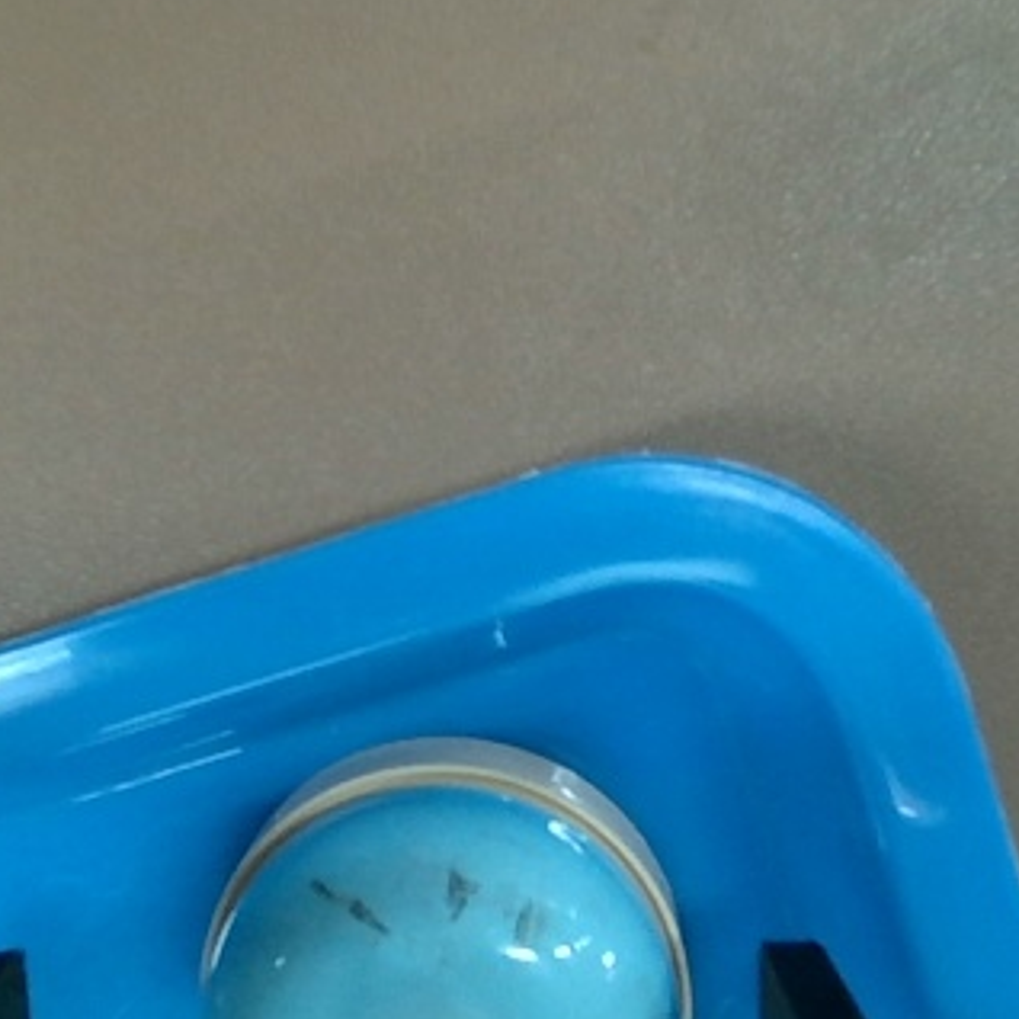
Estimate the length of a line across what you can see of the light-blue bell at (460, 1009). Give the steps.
Real span ≈ 5.9 cm
Endpoints: (203, 1009), (690, 1009)
Apparent span = 690 − 203 = 487 px
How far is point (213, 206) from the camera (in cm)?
17.3
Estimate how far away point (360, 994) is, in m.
0.138
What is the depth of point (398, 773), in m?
0.158
